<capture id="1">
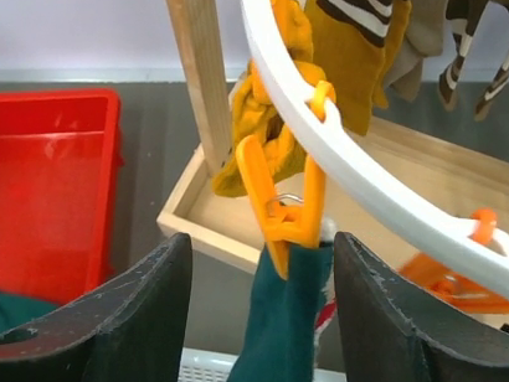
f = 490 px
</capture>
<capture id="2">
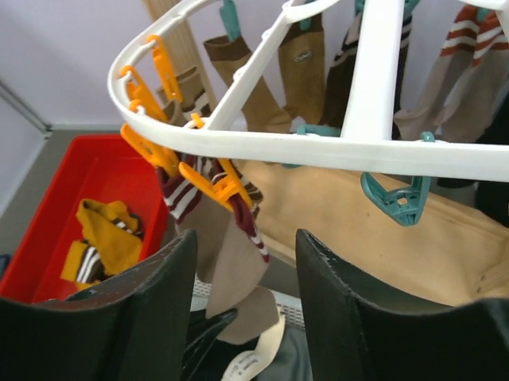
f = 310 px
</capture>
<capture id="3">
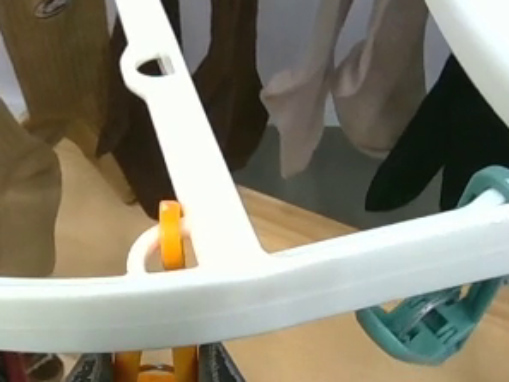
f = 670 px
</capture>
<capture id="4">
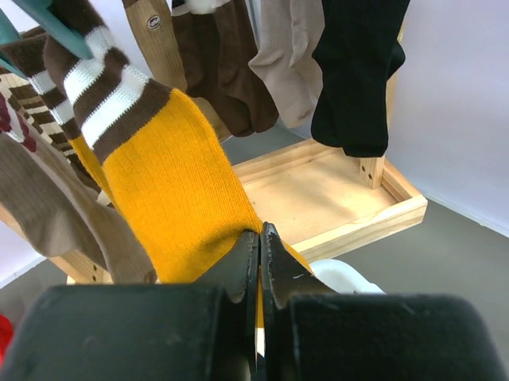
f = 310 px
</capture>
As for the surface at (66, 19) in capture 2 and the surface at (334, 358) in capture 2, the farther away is the surface at (66, 19) in capture 2.
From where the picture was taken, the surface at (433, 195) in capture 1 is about 61.4 centimetres away.
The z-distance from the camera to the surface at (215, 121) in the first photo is 52.6 centimetres.
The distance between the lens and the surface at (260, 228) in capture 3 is 66.2 centimetres.
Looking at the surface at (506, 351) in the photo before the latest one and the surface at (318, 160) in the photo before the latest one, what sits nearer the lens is the surface at (506, 351) in the photo before the latest one.
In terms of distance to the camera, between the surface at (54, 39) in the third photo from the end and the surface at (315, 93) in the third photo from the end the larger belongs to the surface at (54, 39) in the third photo from the end.
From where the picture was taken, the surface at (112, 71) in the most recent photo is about 13.4 centimetres away.
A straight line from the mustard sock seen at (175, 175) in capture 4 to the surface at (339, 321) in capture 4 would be 11.9 centimetres long.
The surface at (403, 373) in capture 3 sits 60.5 centimetres from the camera.
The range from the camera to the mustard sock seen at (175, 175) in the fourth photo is 14.0 centimetres.
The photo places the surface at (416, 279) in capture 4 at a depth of 43.8 centimetres.
